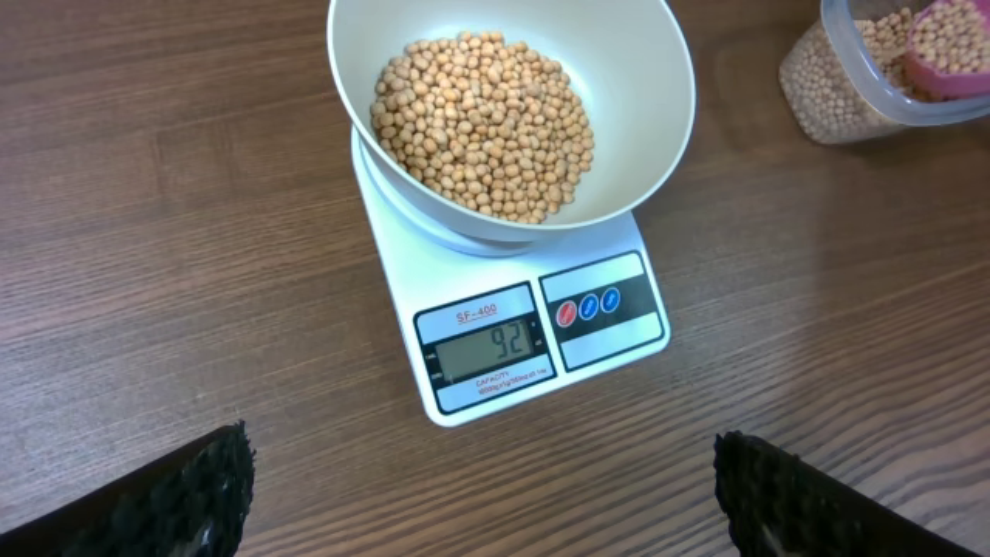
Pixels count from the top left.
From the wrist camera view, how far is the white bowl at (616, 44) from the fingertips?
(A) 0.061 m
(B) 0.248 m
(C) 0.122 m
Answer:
B
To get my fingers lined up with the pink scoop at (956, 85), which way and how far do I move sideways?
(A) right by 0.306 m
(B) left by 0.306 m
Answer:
A
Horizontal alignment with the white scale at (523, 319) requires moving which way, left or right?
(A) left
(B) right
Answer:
B
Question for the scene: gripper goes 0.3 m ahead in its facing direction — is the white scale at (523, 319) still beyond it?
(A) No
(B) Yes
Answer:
A
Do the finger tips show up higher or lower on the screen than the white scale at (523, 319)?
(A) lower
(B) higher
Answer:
A
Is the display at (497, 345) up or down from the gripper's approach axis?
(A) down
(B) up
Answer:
A
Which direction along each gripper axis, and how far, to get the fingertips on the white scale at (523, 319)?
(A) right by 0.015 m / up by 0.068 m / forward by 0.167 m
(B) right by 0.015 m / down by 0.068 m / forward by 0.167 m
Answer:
B
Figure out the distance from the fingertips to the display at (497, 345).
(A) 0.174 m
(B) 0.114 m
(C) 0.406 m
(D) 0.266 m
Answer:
A
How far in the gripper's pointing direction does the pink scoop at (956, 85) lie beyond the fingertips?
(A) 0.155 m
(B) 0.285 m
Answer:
B
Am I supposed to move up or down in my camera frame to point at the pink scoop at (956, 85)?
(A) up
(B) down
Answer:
A
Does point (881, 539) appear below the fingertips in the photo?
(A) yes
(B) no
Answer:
A
